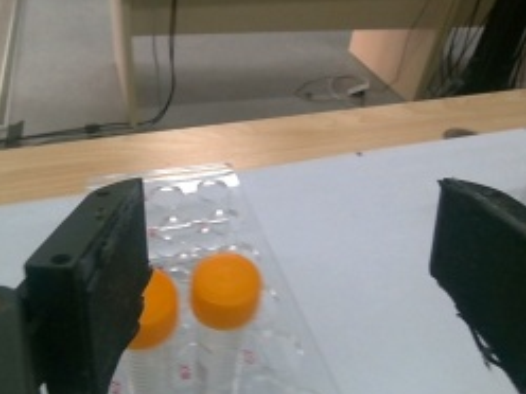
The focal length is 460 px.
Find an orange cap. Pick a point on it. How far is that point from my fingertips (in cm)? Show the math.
Where the fingertips would meet: pixel (284, 211), depth ≈ 11.2 cm
Orange cap: pixel (225, 282), depth ≈ 13.0 cm
Ahead = object depth - fingertip depth = 13.0 - 11.2 = 1.8 cm
Right of the fingertips ≈ -1.5 cm
Down from the fingertips ≈ 2.0 cm
Straight-line distance = sqrt(ahead^2 + right^2 + down^2) = sqrt(1.8^2 + (-1.5)^2 + 2.0^2) = 3.1 cm
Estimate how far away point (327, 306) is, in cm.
27.8
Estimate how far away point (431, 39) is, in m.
1.72
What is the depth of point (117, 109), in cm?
171.9
